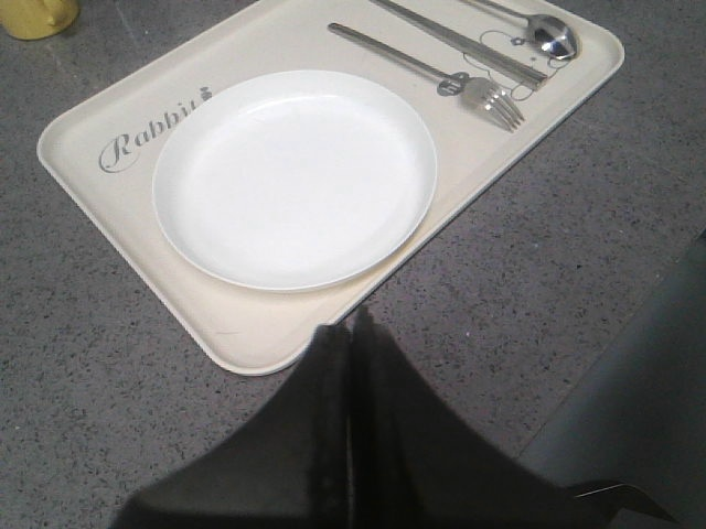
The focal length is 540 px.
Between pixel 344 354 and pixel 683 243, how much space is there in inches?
11.80

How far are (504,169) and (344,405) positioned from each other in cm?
29.7

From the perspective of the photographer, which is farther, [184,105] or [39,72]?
[39,72]

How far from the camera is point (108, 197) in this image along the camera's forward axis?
0.371 metres

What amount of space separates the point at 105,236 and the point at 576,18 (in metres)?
0.386

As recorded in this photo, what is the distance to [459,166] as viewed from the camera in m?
0.367

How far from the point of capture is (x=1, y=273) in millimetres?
345

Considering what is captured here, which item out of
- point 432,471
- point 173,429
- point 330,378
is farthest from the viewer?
point 173,429

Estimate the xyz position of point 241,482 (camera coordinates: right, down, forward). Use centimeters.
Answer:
(-1.3, 2.7, 6.2)

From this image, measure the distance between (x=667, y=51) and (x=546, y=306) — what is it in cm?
25.1

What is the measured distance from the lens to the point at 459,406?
0.282 meters

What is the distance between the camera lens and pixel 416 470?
6.6cm

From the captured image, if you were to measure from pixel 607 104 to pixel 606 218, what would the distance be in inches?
4.06

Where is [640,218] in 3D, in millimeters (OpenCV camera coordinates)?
(178, -13, 338)

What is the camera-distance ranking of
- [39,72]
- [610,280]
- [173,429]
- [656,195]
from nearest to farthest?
1. [173,429]
2. [610,280]
3. [656,195]
4. [39,72]

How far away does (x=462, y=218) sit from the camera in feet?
1.134

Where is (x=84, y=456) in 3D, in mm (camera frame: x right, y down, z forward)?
(-138, 111, 280)

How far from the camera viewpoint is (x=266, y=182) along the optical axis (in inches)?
14.44

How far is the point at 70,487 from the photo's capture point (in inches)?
10.70

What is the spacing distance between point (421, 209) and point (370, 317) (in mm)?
74

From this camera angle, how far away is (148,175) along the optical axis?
0.381 meters

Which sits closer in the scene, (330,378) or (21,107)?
(330,378)

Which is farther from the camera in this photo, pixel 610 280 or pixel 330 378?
pixel 610 280
